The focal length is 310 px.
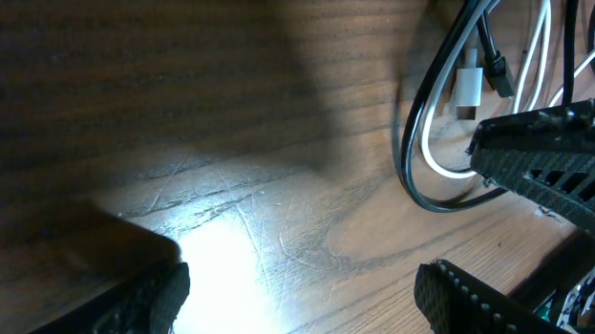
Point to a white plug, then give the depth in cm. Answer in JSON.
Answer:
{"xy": [470, 86], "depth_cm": 13.5}

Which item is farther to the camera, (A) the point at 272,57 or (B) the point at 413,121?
(B) the point at 413,121

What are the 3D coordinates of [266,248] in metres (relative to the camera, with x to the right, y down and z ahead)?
(-0.011, 0.030, 0.114)

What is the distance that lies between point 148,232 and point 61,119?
0.120 ft

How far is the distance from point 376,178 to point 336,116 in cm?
3.8

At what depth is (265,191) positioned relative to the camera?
0.11 metres

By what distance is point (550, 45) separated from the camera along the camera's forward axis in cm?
17.5

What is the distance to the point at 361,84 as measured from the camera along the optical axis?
112 millimetres

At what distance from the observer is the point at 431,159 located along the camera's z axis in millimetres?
146

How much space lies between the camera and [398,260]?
164 millimetres

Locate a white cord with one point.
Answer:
(429, 156)

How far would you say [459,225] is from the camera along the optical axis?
18.8cm

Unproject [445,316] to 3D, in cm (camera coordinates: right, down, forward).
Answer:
(4.1, 4.1, 8.4)

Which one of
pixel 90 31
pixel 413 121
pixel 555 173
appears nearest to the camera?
pixel 90 31

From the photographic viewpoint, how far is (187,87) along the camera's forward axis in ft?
0.27

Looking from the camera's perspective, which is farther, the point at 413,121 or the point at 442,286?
the point at 413,121

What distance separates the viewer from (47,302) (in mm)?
82

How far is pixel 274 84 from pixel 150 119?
37 mm

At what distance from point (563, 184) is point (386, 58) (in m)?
0.07
